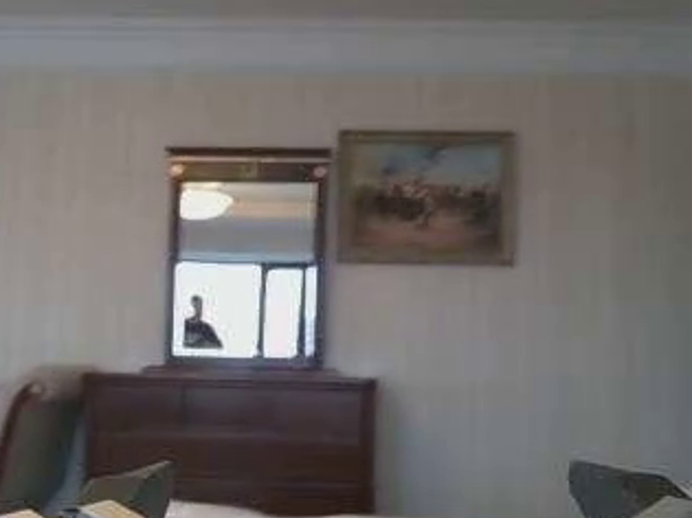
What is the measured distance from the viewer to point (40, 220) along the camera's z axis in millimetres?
3910

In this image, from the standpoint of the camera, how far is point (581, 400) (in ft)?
12.519

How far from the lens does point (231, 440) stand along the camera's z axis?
131.67 inches

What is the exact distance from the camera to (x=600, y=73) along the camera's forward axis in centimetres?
397.4

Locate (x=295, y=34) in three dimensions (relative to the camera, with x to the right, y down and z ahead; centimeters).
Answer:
(-23.4, -103.4, 399.6)

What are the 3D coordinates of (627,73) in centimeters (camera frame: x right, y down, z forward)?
(127.5, -84.3, 397.3)

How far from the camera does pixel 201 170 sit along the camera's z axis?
3895 mm

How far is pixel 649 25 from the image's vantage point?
3.956 m

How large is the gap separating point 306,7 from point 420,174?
2.921ft

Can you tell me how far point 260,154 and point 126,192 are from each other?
0.639 meters

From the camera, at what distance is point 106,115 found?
3.963 metres

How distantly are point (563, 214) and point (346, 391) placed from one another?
132.7 cm

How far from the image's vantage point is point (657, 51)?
398.0cm

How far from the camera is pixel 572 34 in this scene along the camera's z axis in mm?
3990

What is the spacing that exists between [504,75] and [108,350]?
2176 mm

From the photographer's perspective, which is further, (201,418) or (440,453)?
(440,453)

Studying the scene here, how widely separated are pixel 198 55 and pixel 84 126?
616mm

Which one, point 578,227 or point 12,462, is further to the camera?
point 578,227

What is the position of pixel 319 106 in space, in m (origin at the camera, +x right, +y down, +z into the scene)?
(-0.122, -0.695, 3.964)

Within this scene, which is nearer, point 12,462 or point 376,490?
point 12,462

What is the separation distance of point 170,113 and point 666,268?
2.345 m
